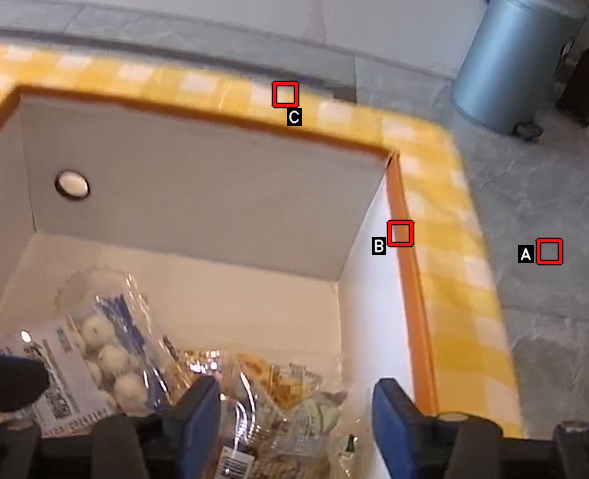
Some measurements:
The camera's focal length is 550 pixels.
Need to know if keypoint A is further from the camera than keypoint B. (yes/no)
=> yes
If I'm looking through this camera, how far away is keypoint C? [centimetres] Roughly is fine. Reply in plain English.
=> About 52 centimetres.
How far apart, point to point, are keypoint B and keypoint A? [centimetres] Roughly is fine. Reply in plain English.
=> Somewhere around 98 centimetres.
